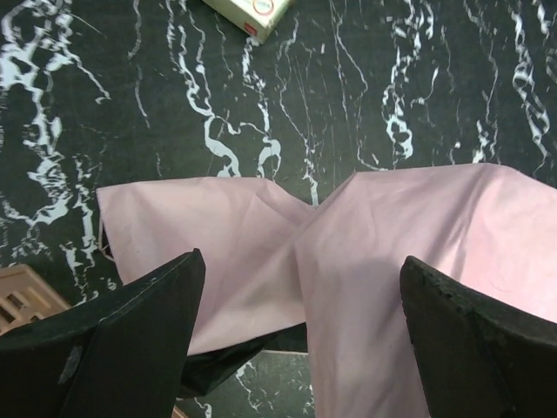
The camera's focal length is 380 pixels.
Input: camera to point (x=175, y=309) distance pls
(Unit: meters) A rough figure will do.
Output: 0.12 metres
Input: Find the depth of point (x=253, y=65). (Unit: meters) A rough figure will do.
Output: 0.34 metres
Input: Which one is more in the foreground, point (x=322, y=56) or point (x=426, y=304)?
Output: Point (x=426, y=304)
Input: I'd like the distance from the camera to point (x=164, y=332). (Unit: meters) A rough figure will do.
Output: 0.11 metres
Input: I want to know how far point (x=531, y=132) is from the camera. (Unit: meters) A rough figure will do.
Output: 0.38 metres
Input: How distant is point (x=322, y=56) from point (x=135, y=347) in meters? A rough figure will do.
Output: 0.32 metres
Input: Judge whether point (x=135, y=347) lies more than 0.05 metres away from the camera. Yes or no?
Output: Yes
